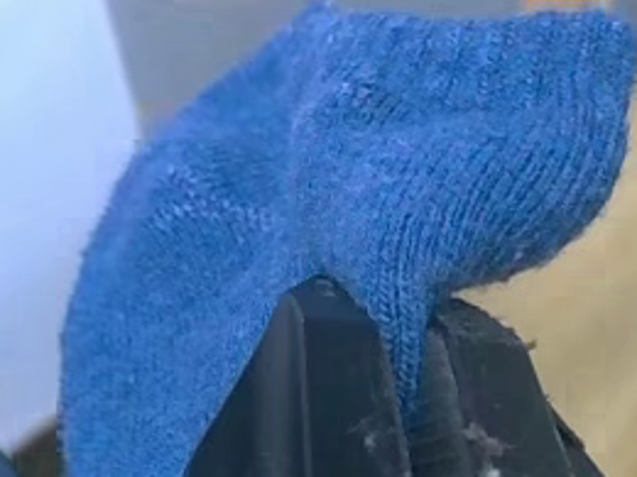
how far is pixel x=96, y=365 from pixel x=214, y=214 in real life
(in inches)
1.1 inches
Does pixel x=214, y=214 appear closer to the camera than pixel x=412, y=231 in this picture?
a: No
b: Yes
a: No
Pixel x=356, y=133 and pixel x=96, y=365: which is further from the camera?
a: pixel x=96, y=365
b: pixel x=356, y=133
a: pixel x=96, y=365
